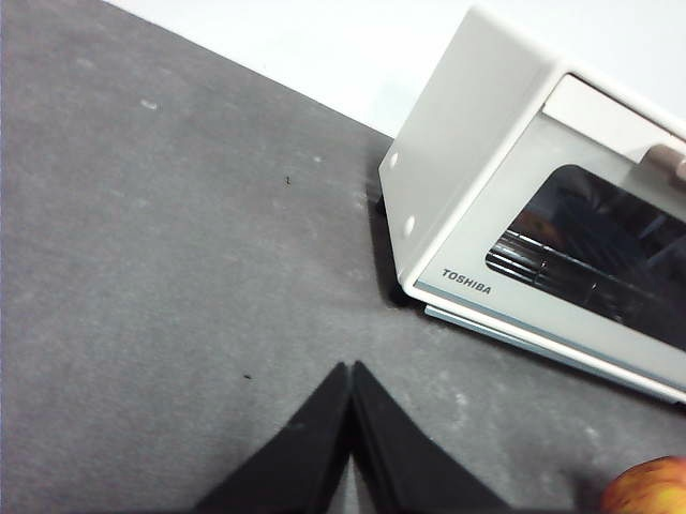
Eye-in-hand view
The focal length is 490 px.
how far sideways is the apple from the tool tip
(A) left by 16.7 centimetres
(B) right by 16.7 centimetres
(B)

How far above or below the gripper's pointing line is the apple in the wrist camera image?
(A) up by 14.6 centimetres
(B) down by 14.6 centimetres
(B)

